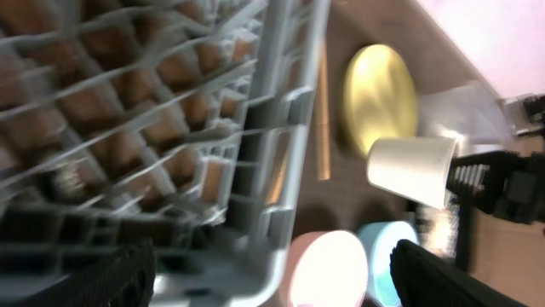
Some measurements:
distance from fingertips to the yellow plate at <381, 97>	0.415 m
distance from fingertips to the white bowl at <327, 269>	0.248 m
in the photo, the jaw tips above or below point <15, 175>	below
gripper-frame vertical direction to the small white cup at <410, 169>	down
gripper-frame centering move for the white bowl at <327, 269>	right: 0.061 m, down: 0.184 m
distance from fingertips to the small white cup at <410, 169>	0.229 m
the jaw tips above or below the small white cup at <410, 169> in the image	below
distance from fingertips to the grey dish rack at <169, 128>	0.180 m
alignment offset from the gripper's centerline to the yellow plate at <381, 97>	right: 0.173 m, down: 0.043 m
